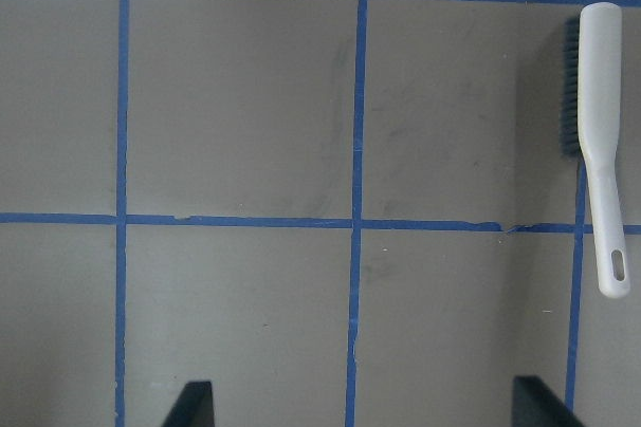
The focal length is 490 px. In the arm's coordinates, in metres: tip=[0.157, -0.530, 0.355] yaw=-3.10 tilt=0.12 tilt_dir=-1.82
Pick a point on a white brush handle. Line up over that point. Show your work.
White brush handle: pixel (600, 48)
Where the gripper would land: (327, 274)
Gap right in the picture ≈ 0.255 m
Gap up in the picture ≈ 0.211 m
Picture right, in the arm's axes = (cos(yaw), sin(yaw)) = (cos(-3.10), sin(-3.10)) = (-0.999, -0.042)
Picture up, in the arm's axes = (-sin(yaw), cos(yaw)) = (0.042, -0.999)
Move = gap right · picture right + gap up · picture up = 0.255 · (-0.999, -0.042) + 0.211 · (0.042, -0.999) = (-0.246, -0.221) m
New position = tip + move = (0.157, -0.530) + (-0.246, -0.221) = (-0.089, -0.751) m
Distance to move = √((-0.246)² + (-0.221)²) = 0.331 m
Lined up before the move (within 0.02 m)? 0.331 ≥ 0.02, so no
